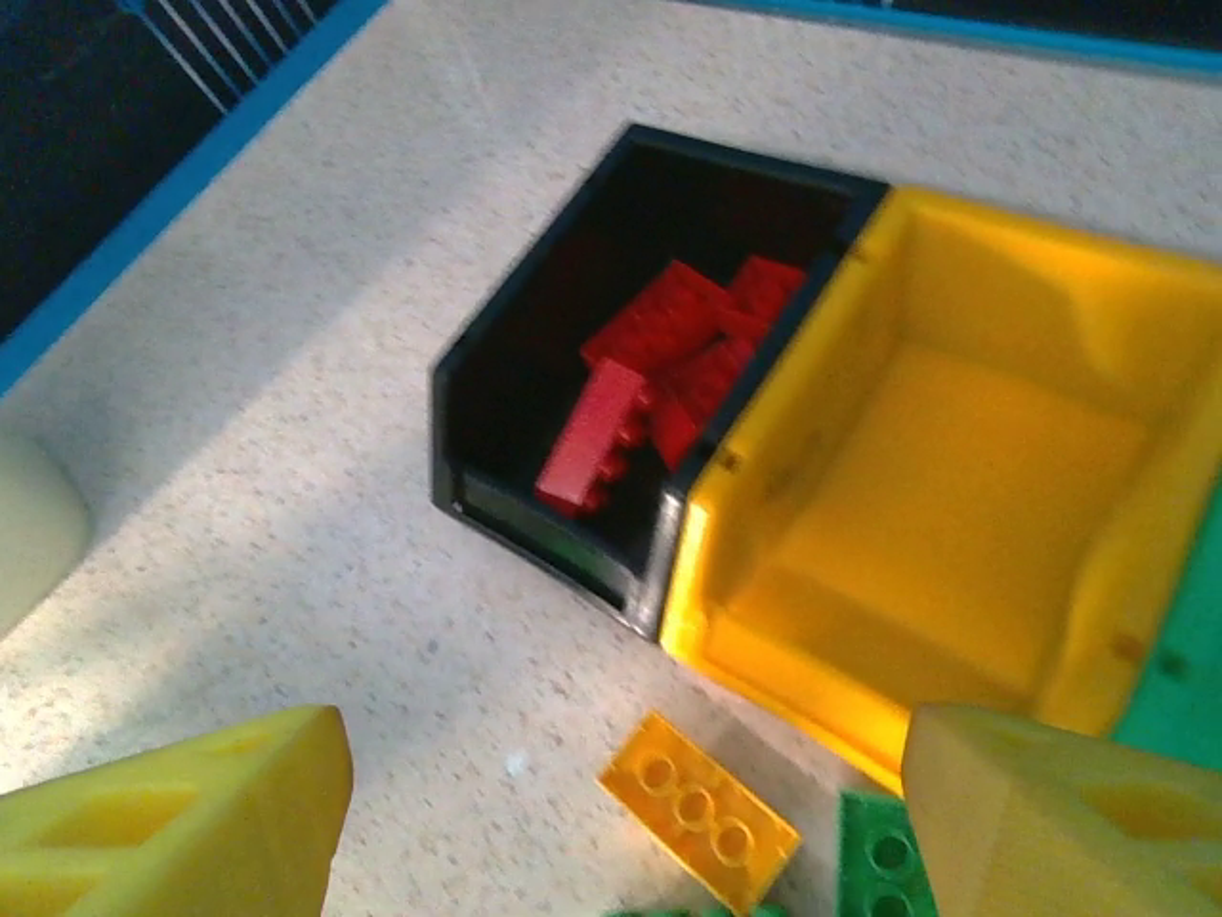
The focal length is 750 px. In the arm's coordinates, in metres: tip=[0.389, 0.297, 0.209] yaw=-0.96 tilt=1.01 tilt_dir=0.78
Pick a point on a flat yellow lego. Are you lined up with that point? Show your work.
Flat yellow lego: at (695, 814)
Going straight down, the gripper lands at: (765, 835)
Offset right in the image ~ -0.022 m
Offset up in the image ~ 0.007 m
Image right, in the arm's axes = (cos(yaw), sin(yaw)) = (cos(-0.96), sin(-0.96)) = (0.574, -0.819)
Image up, in the arm's axes = (-sin(yaw), cos(yaw)) = (0.819, 0.574)
Move = offset right * image right + offset up * image up = -0.022 * (0.574, -0.819) + 0.007 * (0.819, 0.574) = (-0.007, 0.022) m
Target = tip + move = (0.389, 0.297) + (-0.007, 0.022) = (0.382, 0.319) m
Distance to move = sqrt((-0.007)**2 + 0.022**2) = 0.023 m
Lined up (within 0.02 m)? 0.023 >= 0.02, so no
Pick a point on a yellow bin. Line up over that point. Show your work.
Yellow bin: at (955, 499)
Going straight down, the gripper lands at: (765, 835)
Offset right in the image ~ 0.083 m
Offset up in the image ~ 0.114 m
Image right, in the arm's axes = (cos(yaw), sin(yaw)) = (cos(-0.96), sin(-0.96)) = (0.574, -0.819)
Image up, in the arm's axes = (-sin(yaw), cos(yaw)) = (0.819, 0.574)
Move = offset right * image right + offset up * image up = 0.083 * (0.574, -0.819) + 0.114 * (0.819, 0.574) = (0.141, -0.003) m
Target = tip + move = (0.389, 0.297) + (0.141, -0.003) = (0.530, 0.294) m
Distance to move = sqrt(0.141**2 + (-0.003)**2) = 0.141 m
Lined up already (within 0.02 m)? 0.141 >= 0.02, so no
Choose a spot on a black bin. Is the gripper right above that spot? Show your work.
Black bin: at (514, 411)
Going straight down, the gripper lands at: (765, 835)
Offset right in the image ~ -0.089 m
Offset up in the image ~ 0.167 m
Image right, in the arm's axes = (cos(yaw), sin(yaw)) = (cos(-0.96), sin(-0.96)) = (0.574, -0.819)
Image up, in the arm's axes = (-sin(yaw), cos(yaw)) = (0.819, 0.574)
Move = offset right * image right + offset up * image up = -0.089 * (0.574, -0.819) + 0.167 * (0.819, 0.574) = (0.086, 0.169) m
Target = tip + move = (0.389, 0.297) + (0.086, 0.169) = (0.475, 0.466) m
Distance to move = sqrt(0.086**2 + 0.169**2) = 0.190 m
Lined up (within 0.02 m)? 0.190 >= 0.02, so no
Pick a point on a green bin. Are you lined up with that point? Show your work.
Green bin: at (1177, 669)
Going straight down, the gripper lands at: (765, 835)
Offset right in the image ~ 0.107 m
Offset up in the image ~ 0.029 m
Image right, in the arm's axes = (cos(yaw), sin(yaw)) = (cos(-0.96), sin(-0.96)) = (0.574, -0.819)
Image up, in the arm's axes = (-sin(yaw), cos(yaw)) = (0.819, 0.574)
Move = offset right * image right + offset up * image up = 0.107 * (0.574, -0.819) + 0.029 * (0.819, 0.574) = (0.085, -0.071) m
Target = tip + move = (0.389, 0.297) + (0.085, -0.071) = (0.474, 0.226) m
Distance to move = sqrt(0.085**2 + (-0.071)**2) = 0.111 m
Lined up (within 0.02 m)? 0.111 >= 0.02, so no
